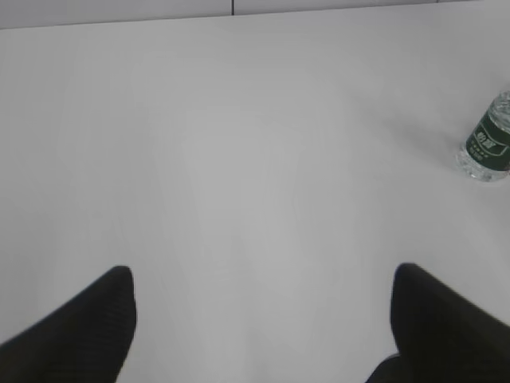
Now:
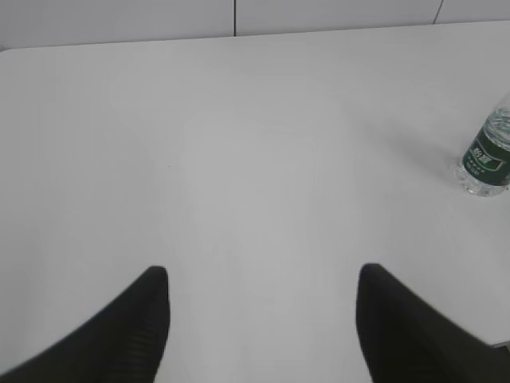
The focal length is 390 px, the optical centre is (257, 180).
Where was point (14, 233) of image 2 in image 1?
[10, 219]
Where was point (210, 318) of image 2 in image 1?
[208, 305]
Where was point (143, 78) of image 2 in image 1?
[139, 60]
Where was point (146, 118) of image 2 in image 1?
[142, 101]
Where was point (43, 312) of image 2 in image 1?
[40, 299]
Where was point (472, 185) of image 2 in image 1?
[475, 170]
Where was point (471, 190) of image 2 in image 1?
[473, 174]
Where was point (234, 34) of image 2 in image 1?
[232, 13]
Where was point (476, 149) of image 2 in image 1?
[480, 134]
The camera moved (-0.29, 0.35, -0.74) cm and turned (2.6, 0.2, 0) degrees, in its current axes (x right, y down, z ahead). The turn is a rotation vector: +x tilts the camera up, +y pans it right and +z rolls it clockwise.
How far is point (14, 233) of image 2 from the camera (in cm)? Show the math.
In image 1: (10, 219)
Lens distortion: small
Corrected for the turn = (10, 219) rotated by (-2.6, -0.2, 0) degrees = (7, 237)
Shift in x = 7 - 14 = -7 px, too small to triangulate
Depth by eye ≈ 38.8 cm
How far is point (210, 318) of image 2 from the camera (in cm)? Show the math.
In image 1: (208, 305)
Lens distortion: small
Corrected for the turn = (208, 305) rotated by (-2.6, -0.2, 0) degrees = (206, 325)
Shift in y = 325 - 318 = 7 px, too small to triangulate
Depth by eye ≈ 34.0 cm
